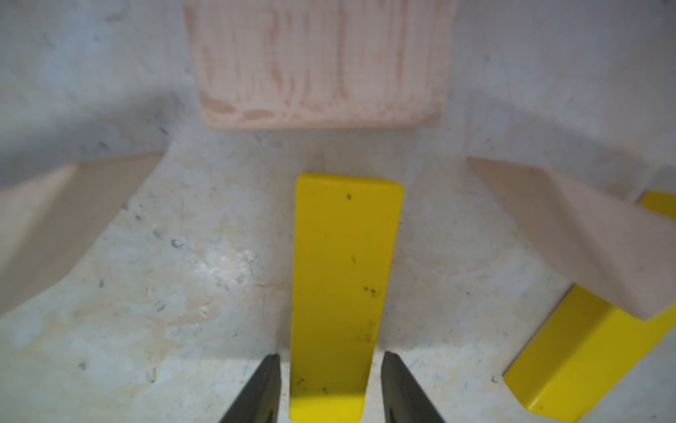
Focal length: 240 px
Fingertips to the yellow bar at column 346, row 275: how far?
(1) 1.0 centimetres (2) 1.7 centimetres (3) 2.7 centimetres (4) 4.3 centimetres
(4)
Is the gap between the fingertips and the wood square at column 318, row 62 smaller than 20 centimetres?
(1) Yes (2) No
(1)
